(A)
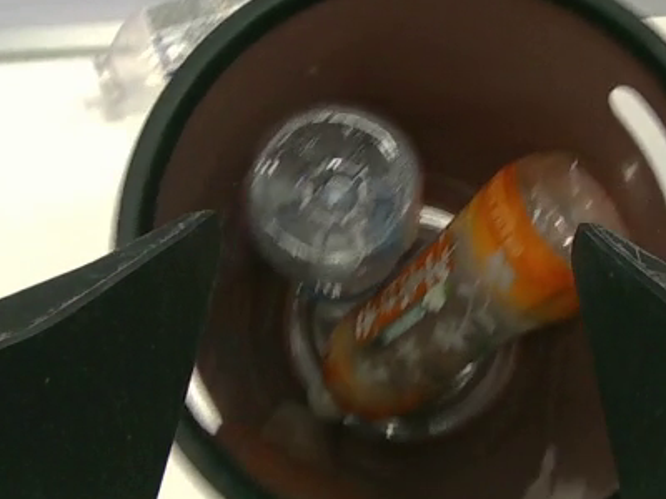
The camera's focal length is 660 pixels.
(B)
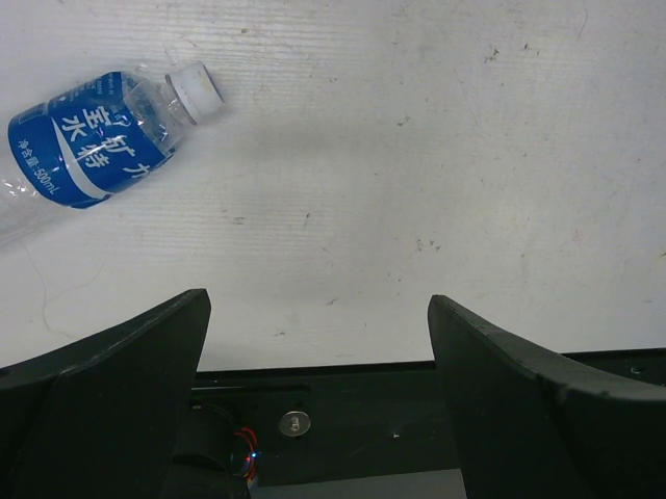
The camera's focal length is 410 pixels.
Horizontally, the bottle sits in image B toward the left.
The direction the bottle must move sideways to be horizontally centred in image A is left.
